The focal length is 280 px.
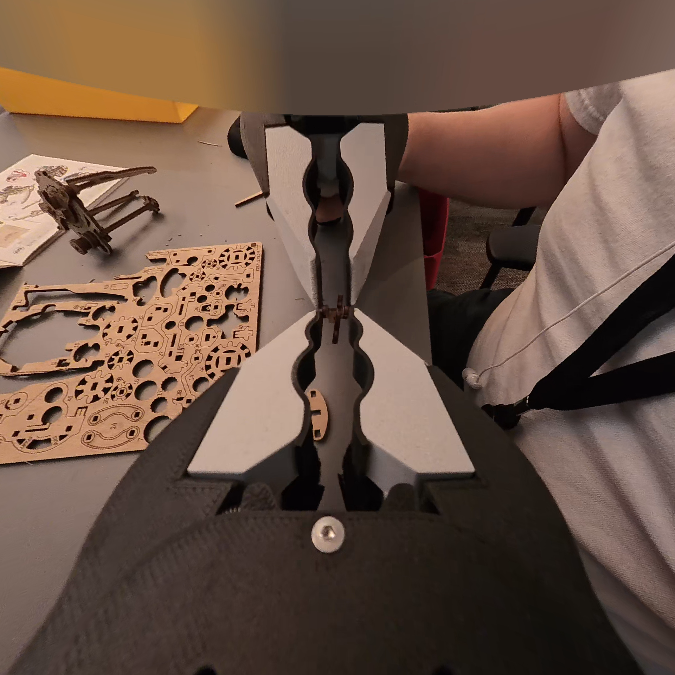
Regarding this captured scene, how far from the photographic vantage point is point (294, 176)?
150mm

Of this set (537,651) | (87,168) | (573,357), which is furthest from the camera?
(87,168)

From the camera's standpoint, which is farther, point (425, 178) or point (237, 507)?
point (425, 178)

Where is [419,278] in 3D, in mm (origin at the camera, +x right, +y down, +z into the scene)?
(66, -48, 228)

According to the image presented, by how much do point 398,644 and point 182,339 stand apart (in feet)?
0.649

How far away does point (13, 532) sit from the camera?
140 mm

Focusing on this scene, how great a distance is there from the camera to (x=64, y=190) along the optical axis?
0.206 m

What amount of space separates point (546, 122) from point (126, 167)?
43.2 centimetres

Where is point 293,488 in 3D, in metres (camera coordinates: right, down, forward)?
(-0.023, 0.079, 0.149)

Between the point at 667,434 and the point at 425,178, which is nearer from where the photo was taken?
the point at 667,434

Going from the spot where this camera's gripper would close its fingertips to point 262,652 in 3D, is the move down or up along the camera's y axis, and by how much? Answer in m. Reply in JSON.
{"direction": "down", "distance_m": 0.057}

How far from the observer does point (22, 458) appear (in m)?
0.155

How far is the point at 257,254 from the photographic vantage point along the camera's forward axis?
237 millimetres

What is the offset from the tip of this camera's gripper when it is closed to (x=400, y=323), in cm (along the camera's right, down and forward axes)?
(4.6, 0.4, 5.2)

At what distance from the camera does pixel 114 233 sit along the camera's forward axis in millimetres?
261

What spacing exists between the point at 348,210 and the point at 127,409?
0.565 feet

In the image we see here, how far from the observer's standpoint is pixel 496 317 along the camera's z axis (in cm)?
26.9

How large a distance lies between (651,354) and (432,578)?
145mm

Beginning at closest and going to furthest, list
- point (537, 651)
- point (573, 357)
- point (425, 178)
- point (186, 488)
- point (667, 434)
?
point (537, 651), point (186, 488), point (667, 434), point (573, 357), point (425, 178)

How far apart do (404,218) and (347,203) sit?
5.54 inches

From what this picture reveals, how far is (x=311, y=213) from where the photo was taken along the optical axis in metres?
0.147

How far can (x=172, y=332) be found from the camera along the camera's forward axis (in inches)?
7.79

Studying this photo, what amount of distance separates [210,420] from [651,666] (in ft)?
0.943

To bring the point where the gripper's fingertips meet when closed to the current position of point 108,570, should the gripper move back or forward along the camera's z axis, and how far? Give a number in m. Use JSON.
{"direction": "back", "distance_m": 0.103}

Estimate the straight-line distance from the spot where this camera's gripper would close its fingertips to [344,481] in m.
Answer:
0.091

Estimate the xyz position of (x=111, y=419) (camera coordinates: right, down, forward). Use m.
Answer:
(-0.132, 0.048, 0.166)

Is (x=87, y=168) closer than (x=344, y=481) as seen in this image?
No
